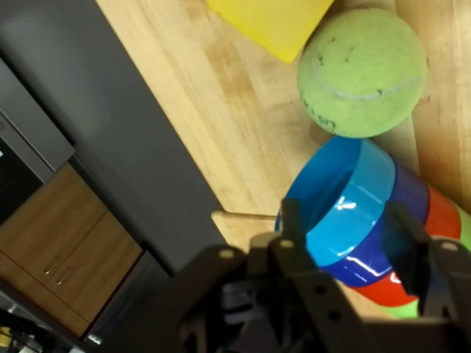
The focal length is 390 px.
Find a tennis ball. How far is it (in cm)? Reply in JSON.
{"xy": [363, 62], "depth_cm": 17.4}
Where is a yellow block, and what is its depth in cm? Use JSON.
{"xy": [277, 17], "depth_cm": 18.1}
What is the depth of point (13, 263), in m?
2.010
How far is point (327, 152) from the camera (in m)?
0.269
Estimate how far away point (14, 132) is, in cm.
198.6
